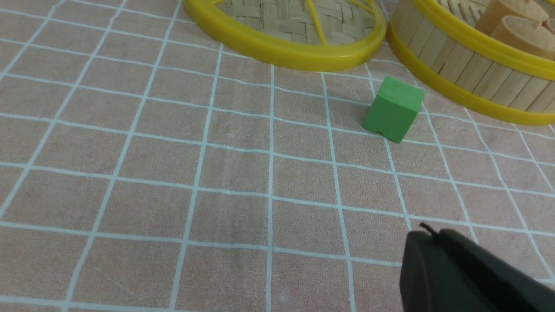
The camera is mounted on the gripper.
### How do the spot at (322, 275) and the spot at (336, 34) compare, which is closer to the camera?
the spot at (322, 275)

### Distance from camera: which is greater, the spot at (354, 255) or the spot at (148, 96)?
the spot at (148, 96)

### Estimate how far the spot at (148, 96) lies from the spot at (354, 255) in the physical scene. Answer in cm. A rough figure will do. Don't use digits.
nineteen centimetres

